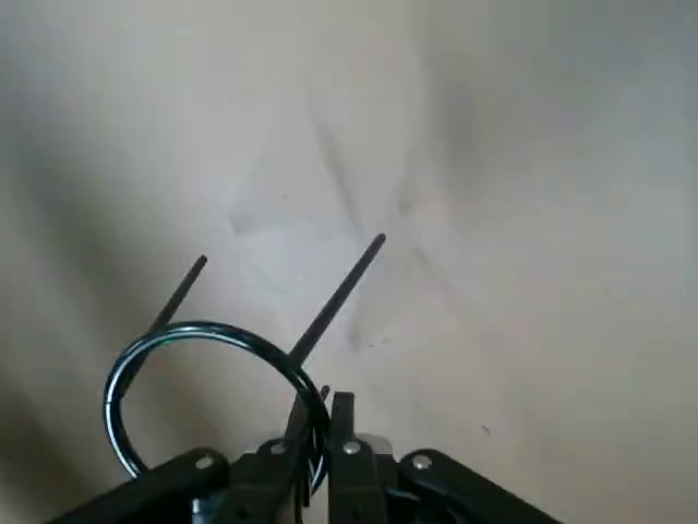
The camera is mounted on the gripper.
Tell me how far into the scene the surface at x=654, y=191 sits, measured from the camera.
24.0 cm
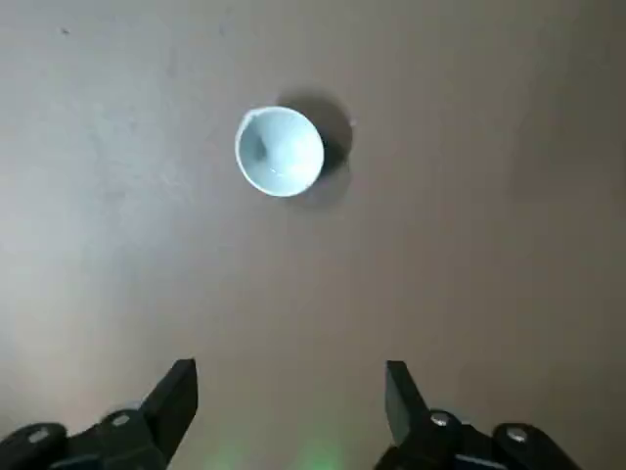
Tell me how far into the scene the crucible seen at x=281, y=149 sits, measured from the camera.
29.3 cm
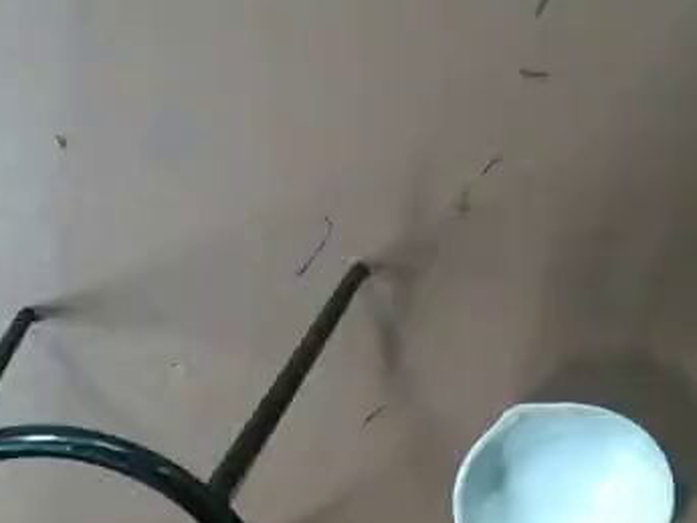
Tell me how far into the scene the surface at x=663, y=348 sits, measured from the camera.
24.7 cm
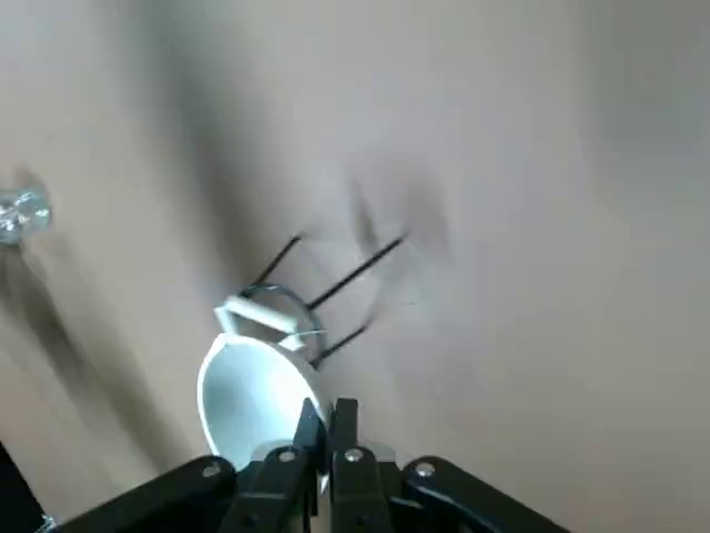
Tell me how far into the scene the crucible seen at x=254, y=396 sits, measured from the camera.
18.5 cm
